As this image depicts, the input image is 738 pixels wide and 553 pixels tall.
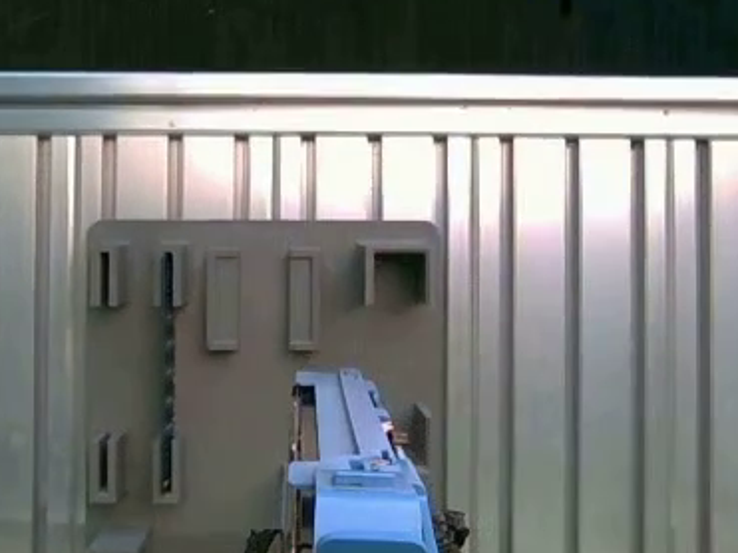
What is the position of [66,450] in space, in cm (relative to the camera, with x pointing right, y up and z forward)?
(-17.8, -10.3, 45.6)

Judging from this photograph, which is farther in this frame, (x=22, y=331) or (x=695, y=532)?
(x=695, y=532)

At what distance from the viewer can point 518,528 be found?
48.5 centimetres

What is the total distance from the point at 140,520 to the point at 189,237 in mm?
166

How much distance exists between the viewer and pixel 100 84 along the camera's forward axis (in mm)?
451

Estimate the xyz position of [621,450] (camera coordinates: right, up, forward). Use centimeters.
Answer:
(15.0, -10.3, 48.9)

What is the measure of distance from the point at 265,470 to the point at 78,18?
3.346 ft

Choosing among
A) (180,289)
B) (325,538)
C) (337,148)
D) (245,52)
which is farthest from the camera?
(245,52)

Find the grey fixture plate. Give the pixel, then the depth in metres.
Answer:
(263,345), 0.457 metres

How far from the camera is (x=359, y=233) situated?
18.17 inches

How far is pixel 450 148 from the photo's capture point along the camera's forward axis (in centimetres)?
47.4

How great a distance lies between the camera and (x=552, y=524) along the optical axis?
0.49m

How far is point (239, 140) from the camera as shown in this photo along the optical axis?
46.5 cm

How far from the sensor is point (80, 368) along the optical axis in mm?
455

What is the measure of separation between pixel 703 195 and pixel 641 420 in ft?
0.46

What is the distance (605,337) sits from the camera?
1.594 ft

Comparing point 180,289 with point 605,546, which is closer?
point 180,289

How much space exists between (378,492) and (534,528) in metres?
0.37
